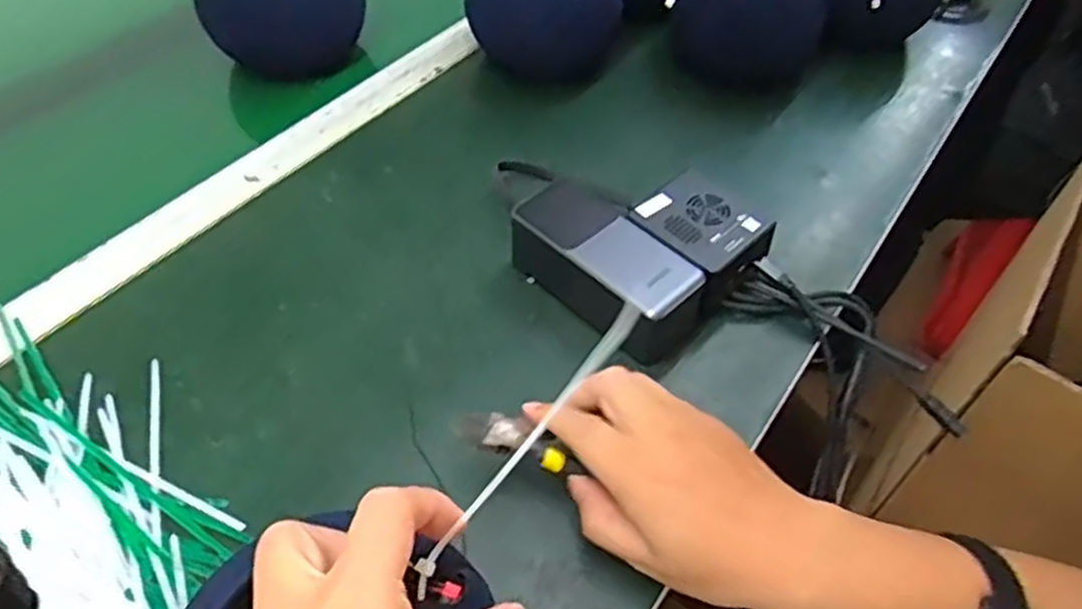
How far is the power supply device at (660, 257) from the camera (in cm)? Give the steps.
Edge pixels: (546, 182), (715, 312)
True size ≈ 14.5 cm
Size in the image = √((715 − 546)² + (312 − 182)²) = 213 px
Focal length ≈ 760 px
Distance from the camera = focal length × true size ÷ size in the image = 760 × 14.5 ÷ 213 = 51.7 cm
